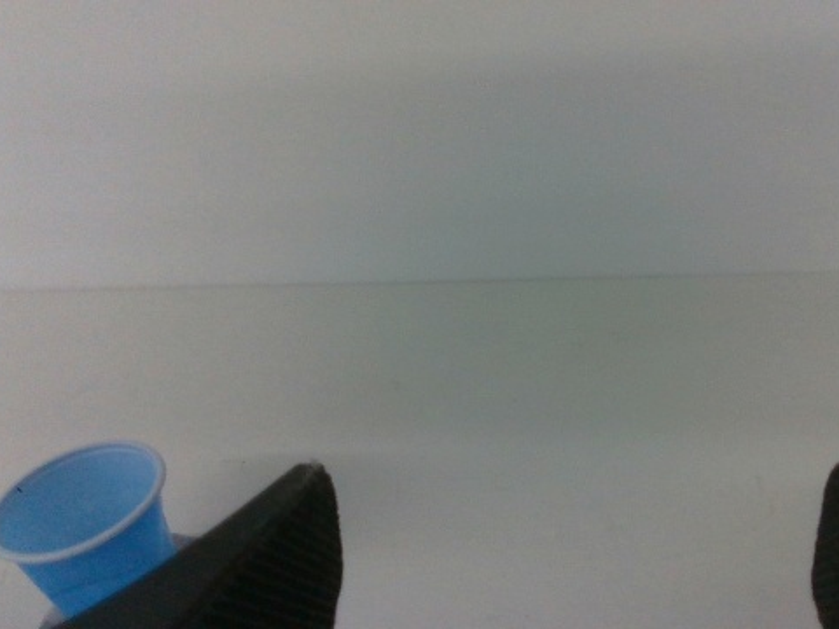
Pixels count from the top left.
Projected onto the approach axis, the distance from the fingertips to the cup comes to 8.4 inches.
With respect to the fingers, the cup is located on the left.
